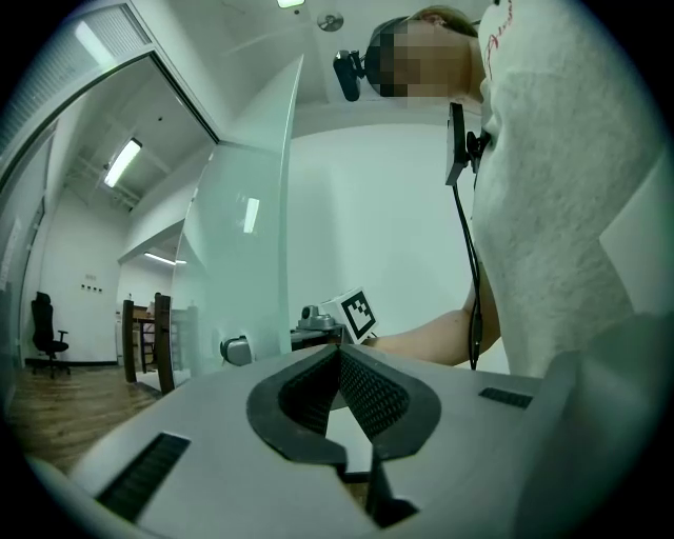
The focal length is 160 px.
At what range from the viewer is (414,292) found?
2.310 feet

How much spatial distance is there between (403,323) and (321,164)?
1078 millimetres

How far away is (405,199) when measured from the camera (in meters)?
0.80

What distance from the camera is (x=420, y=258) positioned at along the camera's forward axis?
0.73 metres

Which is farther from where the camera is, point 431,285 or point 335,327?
point 431,285

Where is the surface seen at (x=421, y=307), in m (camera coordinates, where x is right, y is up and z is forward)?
(0.401, -0.189, 0.688)

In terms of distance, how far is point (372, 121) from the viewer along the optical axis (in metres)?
0.99

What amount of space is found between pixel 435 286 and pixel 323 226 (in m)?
0.65

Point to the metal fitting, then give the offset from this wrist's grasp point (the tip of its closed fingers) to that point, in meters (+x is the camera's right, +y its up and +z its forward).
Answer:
(237, 351), offset (-0.103, -0.026, 0.017)

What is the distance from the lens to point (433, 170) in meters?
0.80

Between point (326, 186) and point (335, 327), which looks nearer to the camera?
point (335, 327)

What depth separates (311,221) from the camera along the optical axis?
34.06 inches

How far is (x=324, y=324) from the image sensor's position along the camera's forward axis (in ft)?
0.62

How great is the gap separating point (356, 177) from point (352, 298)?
902 mm

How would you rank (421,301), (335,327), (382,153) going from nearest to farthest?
(335,327) < (421,301) < (382,153)

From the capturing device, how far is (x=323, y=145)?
100.5cm

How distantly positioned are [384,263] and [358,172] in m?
0.60

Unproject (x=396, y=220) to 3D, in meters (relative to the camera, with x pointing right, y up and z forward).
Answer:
(0.311, 0.248, 0.782)
